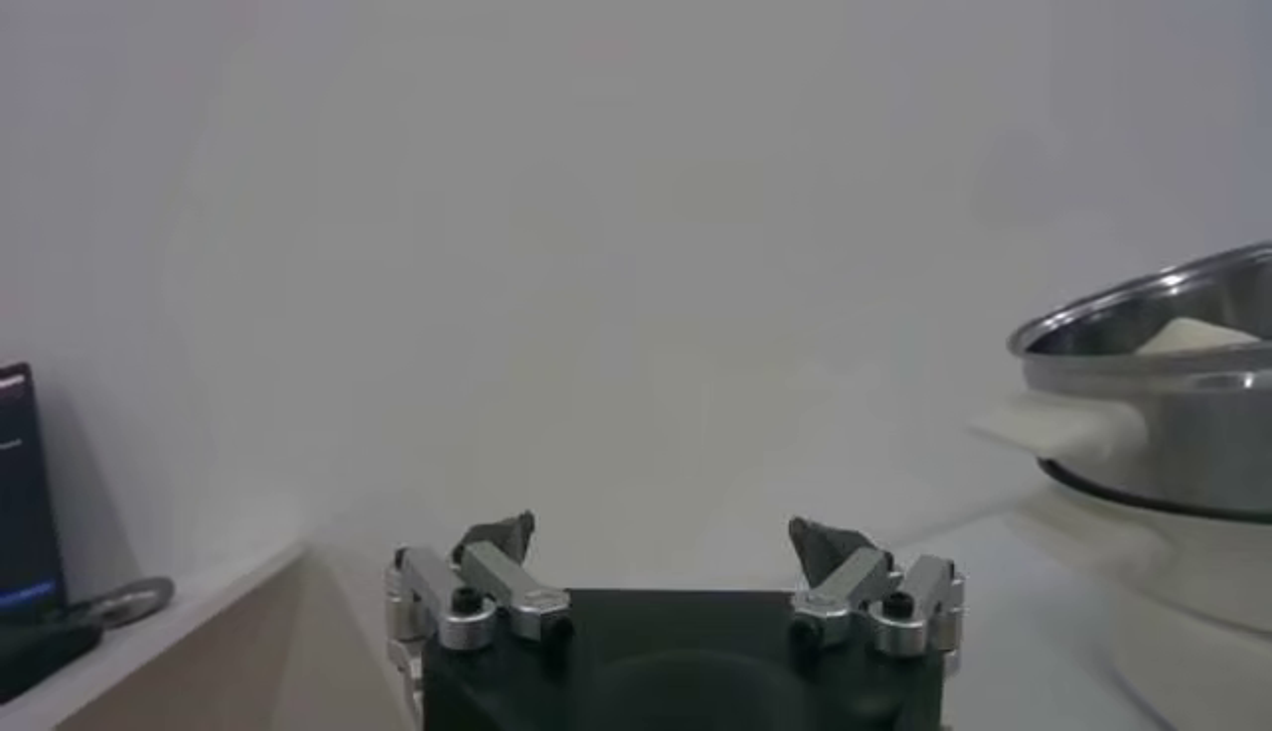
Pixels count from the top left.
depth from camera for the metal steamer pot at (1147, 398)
28.8 centimetres
